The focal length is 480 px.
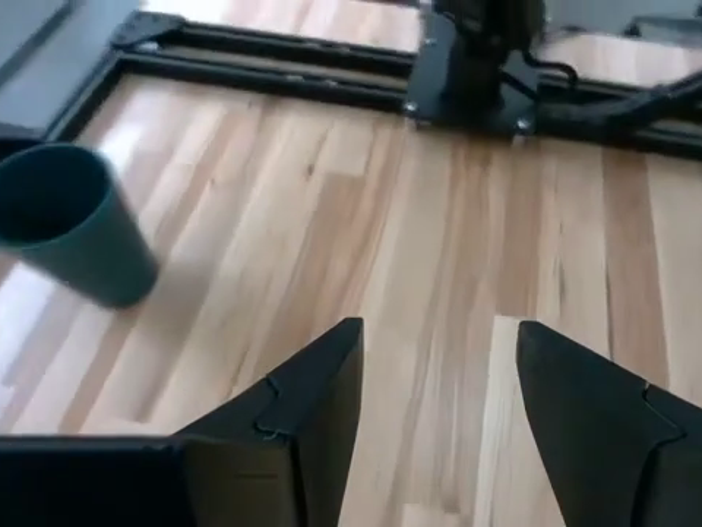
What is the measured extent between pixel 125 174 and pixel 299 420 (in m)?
0.446

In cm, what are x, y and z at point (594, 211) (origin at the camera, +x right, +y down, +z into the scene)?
(21.9, -4.7, 40.5)

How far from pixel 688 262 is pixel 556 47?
0.296m

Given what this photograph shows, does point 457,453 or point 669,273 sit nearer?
point 457,453

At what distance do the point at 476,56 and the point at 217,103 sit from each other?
0.860 feet

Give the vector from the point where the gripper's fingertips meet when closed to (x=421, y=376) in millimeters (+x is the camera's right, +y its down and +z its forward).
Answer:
(30, 62, 229)

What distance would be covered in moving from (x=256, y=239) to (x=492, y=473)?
25.7cm

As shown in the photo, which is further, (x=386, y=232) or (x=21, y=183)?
(x=386, y=232)

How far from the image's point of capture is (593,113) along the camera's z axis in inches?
16.95

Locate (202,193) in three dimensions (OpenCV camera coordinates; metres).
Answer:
(-0.131, -0.062, 0.437)

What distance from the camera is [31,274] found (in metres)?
0.401

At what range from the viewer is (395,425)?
1.052ft

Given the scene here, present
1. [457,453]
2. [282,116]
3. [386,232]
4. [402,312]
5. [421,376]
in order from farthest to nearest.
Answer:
[282,116] > [386,232] > [402,312] > [421,376] > [457,453]

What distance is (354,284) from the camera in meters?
0.380

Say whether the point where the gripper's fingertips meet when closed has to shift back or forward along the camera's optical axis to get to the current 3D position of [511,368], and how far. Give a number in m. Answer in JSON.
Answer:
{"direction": "forward", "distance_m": 0.228}

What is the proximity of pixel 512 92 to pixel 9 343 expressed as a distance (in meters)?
0.473

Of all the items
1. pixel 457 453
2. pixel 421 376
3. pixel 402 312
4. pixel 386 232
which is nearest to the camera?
pixel 457 453

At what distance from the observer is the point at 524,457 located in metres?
0.304

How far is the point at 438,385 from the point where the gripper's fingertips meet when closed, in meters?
0.239

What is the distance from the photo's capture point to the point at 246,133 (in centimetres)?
47.5

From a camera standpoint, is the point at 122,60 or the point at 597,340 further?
the point at 122,60

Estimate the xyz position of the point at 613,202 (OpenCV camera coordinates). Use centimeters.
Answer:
(23.9, -5.5, 40.9)

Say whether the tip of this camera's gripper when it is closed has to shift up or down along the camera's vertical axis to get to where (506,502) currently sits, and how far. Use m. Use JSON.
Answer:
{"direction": "down", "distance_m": 0.133}

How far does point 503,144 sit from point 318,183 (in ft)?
0.609

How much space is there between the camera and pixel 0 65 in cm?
193.5

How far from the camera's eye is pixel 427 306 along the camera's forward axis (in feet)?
1.200

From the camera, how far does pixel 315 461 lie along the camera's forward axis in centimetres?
7.0
